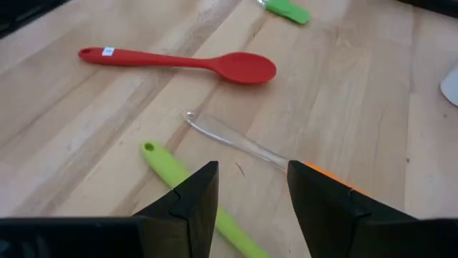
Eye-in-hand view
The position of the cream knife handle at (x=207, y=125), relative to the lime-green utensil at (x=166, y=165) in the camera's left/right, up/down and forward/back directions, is 29 millimeters to the right, 31 millimeters up and 31 millimeters forward.
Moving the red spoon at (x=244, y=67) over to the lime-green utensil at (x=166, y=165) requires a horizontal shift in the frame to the left.
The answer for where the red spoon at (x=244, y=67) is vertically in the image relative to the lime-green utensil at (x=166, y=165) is up.
